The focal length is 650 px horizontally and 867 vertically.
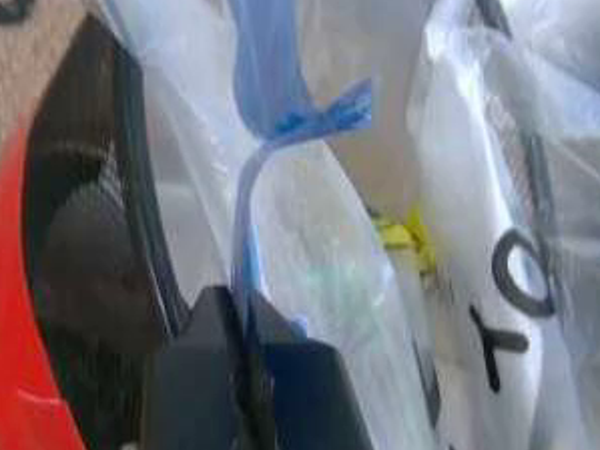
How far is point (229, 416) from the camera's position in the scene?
0.341 ft

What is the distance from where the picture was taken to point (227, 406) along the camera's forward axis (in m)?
0.10

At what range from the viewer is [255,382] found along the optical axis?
113 millimetres

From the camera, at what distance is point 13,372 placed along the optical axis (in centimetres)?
27.2

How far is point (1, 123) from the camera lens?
406 millimetres

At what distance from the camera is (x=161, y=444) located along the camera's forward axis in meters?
0.10

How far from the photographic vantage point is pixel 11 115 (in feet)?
1.35
